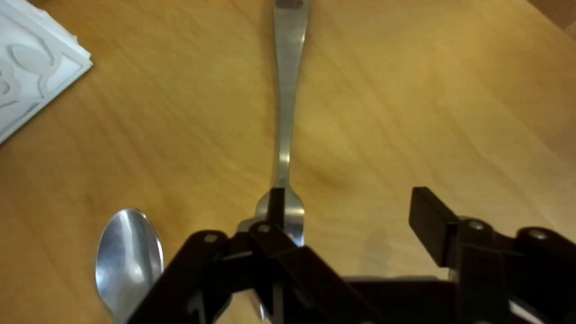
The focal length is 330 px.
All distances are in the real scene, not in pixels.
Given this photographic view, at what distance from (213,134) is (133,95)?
6.3 centimetres

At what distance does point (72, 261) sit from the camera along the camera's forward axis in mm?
207

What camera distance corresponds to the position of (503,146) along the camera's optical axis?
0.191 metres

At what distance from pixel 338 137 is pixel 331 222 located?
0.168ft

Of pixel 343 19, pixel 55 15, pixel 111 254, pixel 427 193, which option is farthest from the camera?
pixel 55 15

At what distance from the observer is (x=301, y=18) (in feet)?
0.705

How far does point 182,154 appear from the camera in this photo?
0.211 m

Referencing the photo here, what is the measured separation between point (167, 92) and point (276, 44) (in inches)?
3.10

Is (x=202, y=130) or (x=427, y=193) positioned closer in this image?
(x=427, y=193)

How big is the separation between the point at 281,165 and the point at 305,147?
19 mm

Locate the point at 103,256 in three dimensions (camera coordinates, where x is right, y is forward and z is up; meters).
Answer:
(-0.110, 0.194, -0.054)

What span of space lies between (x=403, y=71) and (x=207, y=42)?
0.130m

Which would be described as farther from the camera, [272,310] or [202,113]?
[202,113]

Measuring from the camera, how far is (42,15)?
0.189 metres

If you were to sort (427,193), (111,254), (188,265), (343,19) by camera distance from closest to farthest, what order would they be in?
(188,265) → (427,193) → (111,254) → (343,19)

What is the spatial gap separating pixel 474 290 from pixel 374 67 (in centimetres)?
15.6

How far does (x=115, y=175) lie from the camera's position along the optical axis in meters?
0.213

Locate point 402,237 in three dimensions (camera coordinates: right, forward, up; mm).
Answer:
(64, 189, -42)

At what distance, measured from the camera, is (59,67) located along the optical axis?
209 mm

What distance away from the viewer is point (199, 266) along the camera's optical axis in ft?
0.325

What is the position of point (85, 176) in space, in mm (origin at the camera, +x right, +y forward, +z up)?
(-134, 216, -8)

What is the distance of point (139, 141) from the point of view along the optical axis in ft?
0.707
